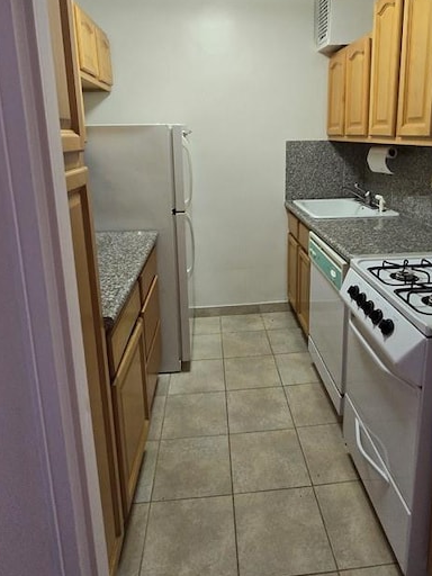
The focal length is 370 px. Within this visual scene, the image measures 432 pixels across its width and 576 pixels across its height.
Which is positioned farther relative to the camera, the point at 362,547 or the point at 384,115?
the point at 384,115

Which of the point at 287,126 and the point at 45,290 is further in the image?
the point at 287,126

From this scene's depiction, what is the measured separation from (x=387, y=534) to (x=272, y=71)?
111 inches

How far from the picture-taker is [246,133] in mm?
2798

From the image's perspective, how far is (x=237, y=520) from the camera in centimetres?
170

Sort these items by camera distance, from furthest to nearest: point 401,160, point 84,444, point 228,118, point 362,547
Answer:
point 228,118 → point 401,160 → point 362,547 → point 84,444

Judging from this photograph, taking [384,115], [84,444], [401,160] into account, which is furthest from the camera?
[401,160]

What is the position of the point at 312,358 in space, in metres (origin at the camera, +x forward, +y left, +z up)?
(2.55, -0.65, -0.43)

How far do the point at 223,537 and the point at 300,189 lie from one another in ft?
7.55

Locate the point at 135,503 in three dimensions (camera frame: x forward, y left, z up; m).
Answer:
(1.81, 0.32, -0.86)

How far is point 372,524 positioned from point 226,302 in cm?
195

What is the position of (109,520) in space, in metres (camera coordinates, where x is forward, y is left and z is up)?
(1.39, 0.32, -0.70)

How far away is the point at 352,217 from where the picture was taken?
2.35 metres

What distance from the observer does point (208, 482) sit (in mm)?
1868

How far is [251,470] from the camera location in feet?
6.23

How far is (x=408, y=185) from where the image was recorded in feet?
7.40

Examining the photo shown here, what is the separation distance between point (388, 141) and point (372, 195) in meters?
0.91

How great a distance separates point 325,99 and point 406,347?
2355 millimetres

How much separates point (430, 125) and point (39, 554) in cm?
186

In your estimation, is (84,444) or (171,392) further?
(171,392)

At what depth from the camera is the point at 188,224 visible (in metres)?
2.56

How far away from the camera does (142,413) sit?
1900 mm

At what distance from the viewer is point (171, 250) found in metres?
2.35
